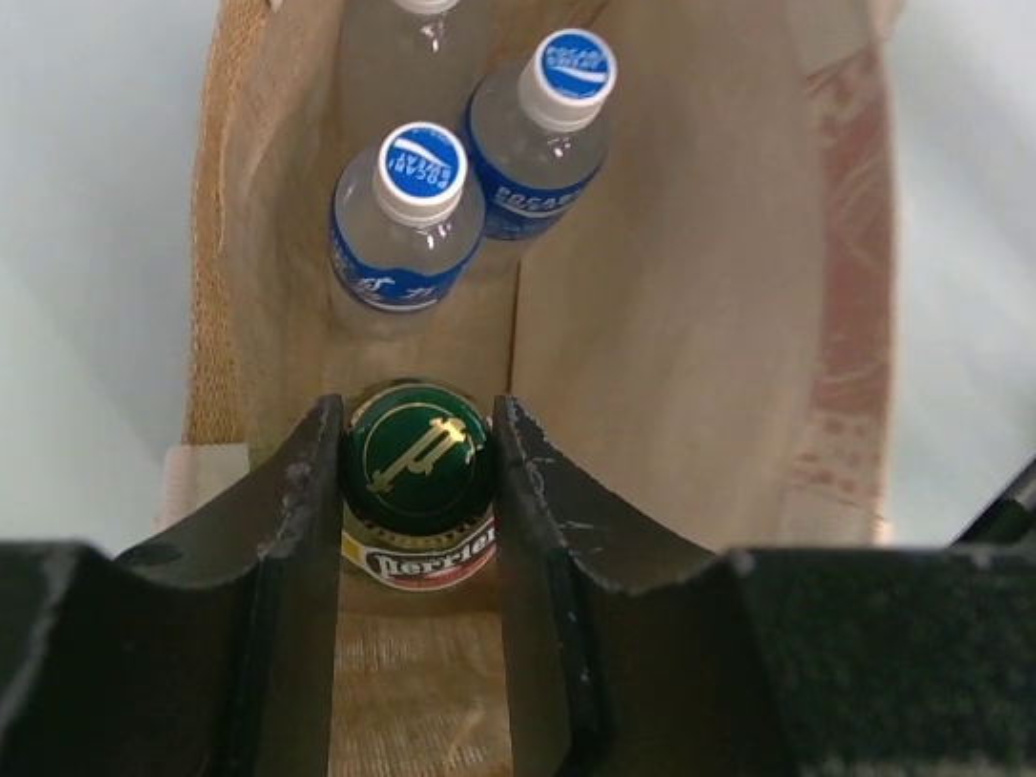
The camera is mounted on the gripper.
* **the cap at x=567, y=81 est. width:** 2.8 cm
* **the bag at x=689, y=333 distance from lens:** 29.4 cm
